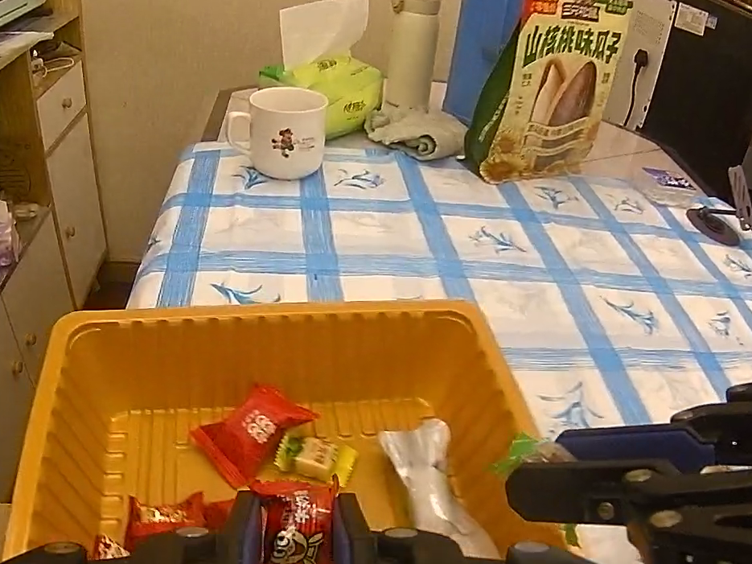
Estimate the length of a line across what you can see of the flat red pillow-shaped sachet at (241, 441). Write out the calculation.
Physical size ≈ 6.2 cm
Edge pixels: (213, 464), (293, 401)
Apparent size = √((293 − 213)² + (464 − 401)²) = 102 px
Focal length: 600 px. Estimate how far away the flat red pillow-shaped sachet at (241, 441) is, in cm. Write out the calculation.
Distance from the camera = focal length × physical size / apparent size = 600 × 6.2 / 102 = 36.5 cm
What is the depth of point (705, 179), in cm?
105.0
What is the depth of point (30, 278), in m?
1.105
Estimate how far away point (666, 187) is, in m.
0.688
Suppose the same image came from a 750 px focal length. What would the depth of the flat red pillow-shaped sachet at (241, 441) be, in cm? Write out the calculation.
Distance from the camera = focal length × physical size / apparent size = 750 × 6.2 / 102 = 45.6 cm
